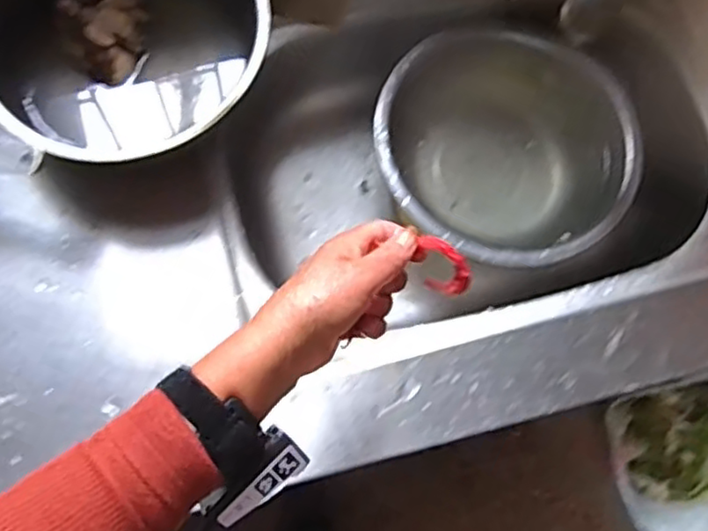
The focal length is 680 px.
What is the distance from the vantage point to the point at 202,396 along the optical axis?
0.379 metres

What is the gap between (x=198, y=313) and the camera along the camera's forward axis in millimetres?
590

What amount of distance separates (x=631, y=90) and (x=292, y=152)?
364 millimetres

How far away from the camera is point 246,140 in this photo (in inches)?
29.44

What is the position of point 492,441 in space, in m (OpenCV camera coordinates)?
(0.269, 0.346, 1.347)

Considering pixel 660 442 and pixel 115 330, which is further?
pixel 660 442

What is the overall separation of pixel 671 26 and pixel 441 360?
0.446 metres

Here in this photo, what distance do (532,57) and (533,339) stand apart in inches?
12.33

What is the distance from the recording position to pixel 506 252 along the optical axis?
0.678 m

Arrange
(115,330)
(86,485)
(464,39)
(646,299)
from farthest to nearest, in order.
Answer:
1. (464,39)
2. (646,299)
3. (115,330)
4. (86,485)

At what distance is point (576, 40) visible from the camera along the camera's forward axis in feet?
1.988

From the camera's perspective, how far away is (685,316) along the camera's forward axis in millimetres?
633

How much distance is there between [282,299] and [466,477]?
40.62 inches

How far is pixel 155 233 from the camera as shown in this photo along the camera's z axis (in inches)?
24.52

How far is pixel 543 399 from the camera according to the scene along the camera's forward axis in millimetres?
599

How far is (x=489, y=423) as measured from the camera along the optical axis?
59.2 centimetres

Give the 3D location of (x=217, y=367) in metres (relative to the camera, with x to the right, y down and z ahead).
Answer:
(-0.080, 0.059, 0.389)

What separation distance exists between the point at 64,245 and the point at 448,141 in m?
0.425

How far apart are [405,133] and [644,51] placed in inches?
9.90

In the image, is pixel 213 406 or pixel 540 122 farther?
pixel 540 122

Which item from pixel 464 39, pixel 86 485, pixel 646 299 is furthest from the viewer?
pixel 464 39

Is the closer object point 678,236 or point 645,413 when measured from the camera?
point 678,236

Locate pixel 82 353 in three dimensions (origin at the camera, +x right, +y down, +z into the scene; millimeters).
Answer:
(-236, 77, 575)
